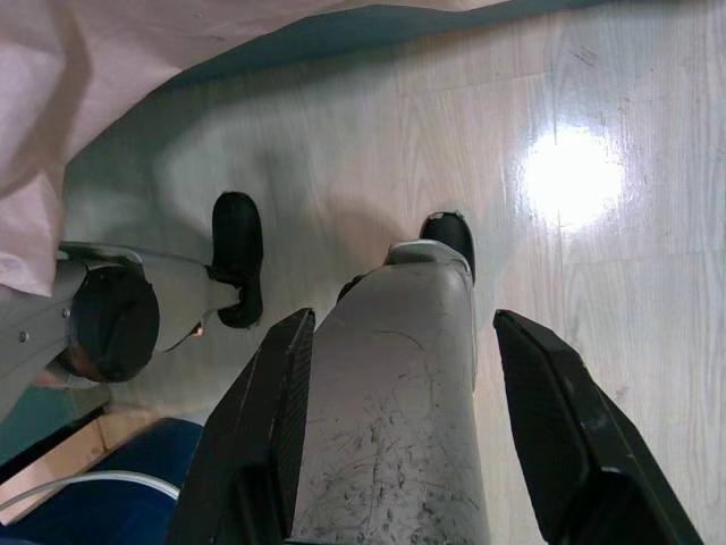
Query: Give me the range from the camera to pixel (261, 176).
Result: 0.625 m
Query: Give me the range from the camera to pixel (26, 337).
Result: 0.255 m
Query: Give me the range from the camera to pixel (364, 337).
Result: 0.163 m
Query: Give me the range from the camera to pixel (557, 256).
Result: 0.583 m
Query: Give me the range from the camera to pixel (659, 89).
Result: 0.529 m
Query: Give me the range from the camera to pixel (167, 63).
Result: 0.273 m
